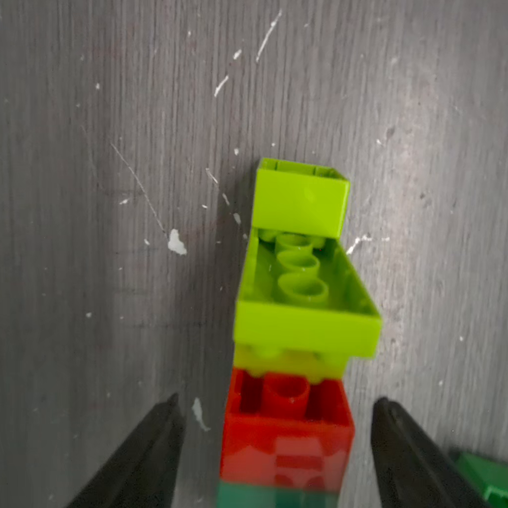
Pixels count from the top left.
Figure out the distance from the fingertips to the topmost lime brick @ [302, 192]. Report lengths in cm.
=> About 6 cm
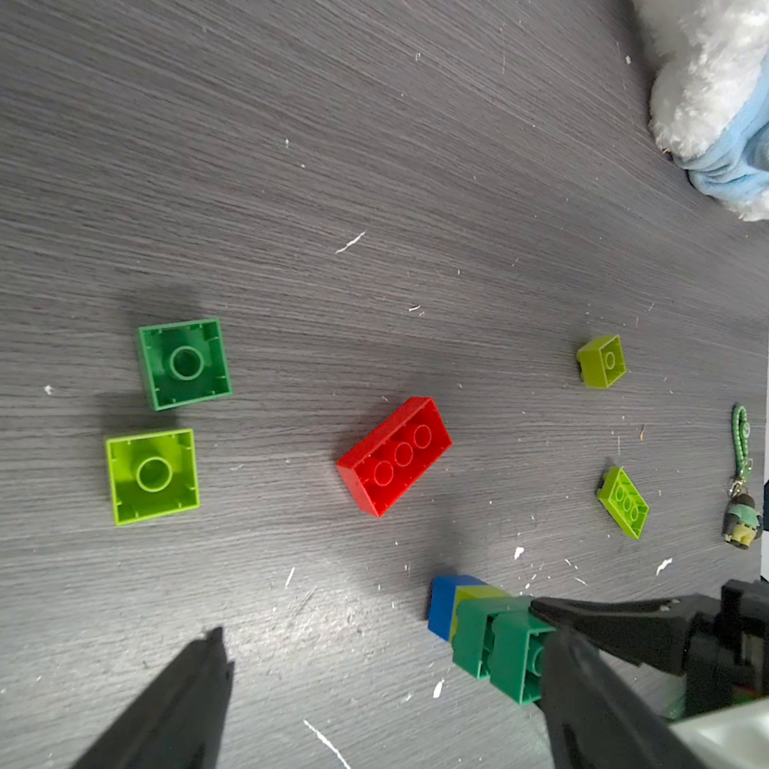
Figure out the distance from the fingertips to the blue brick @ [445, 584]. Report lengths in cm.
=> About 21 cm
